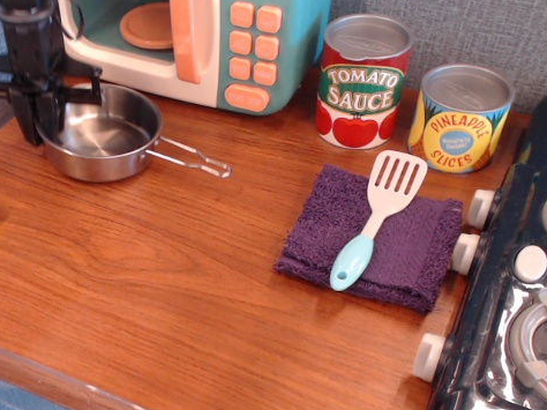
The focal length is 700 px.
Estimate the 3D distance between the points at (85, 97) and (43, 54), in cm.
4.5
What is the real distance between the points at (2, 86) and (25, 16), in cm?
7.2
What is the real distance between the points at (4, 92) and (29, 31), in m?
0.063
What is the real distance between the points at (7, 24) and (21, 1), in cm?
2.2
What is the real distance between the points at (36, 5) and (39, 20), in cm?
1.0
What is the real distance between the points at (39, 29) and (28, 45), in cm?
1.6
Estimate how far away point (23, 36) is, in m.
0.500
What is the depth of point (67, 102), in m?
0.541
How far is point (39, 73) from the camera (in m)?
0.518
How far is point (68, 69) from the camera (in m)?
0.522
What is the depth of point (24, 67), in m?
0.517
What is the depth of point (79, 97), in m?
0.537
